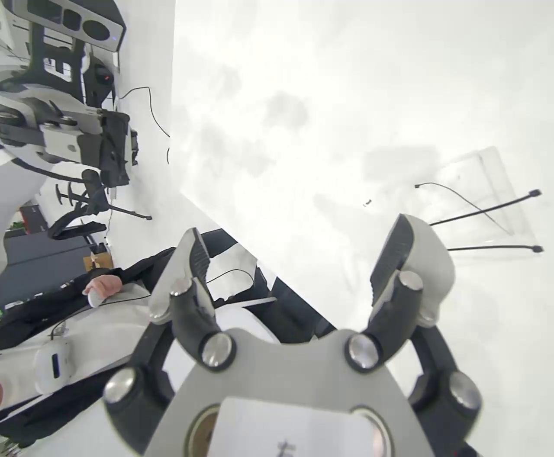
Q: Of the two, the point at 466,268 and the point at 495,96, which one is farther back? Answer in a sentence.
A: Between the point at 466,268 and the point at 495,96, the one lying at greater depth is the point at 466,268.
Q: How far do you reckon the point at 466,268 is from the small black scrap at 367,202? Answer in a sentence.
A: The Euclidean distance from the point at 466,268 to the small black scrap at 367,202 measures 5 inches.
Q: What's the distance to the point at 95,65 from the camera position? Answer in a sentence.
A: The picture puts the point at 95,65 at a depth of 74 inches.
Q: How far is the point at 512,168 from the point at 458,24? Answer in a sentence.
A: As the crow flies, the point at 512,168 to the point at 458,24 is 5 inches.
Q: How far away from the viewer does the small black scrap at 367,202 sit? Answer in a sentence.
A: The distance between the lens and the small black scrap at 367,202 is 10 inches.
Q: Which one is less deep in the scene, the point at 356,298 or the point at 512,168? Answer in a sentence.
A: Of the point at 512,168 and the point at 356,298, the one nearer the lens is the point at 512,168.
